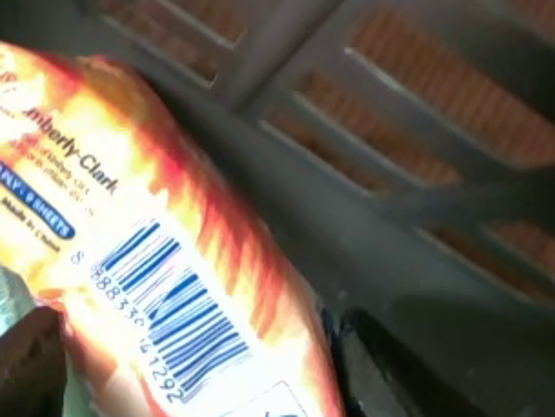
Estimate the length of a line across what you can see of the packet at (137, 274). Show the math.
Actual span: about 2.9 cm
Edges: (66, 333), (234, 197)
Span in the image = sqrt((234 - 66)^2 + (333 - 197)^2) = 216 px
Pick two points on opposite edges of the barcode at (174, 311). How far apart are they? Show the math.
Actual span: about 2.1 cm
Edges: (126, 240), (215, 373)
Span in the image = sqrt((215 - 126)^2 + (373 - 240)^2) = 160 px
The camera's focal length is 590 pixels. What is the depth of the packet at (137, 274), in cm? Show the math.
Depth = focal length * actual span / span in the image = 590 * 2.9 / 216 = 7.9 cm
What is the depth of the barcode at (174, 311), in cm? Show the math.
Depth = focal length * actual span / span in the image = 590 * 2.1 / 160 = 7.7 cm
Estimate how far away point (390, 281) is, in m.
0.13
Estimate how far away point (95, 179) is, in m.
0.07
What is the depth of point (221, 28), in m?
0.09
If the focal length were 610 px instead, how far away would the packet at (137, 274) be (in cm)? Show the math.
Depth = focal length * actual span / span in the image = 610 * 2.9 / 216 = 8.2 cm
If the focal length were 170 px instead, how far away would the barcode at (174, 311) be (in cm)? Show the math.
Depth = focal length * actual span / span in the image = 170 * 2.1 / 160 = 2.2 cm
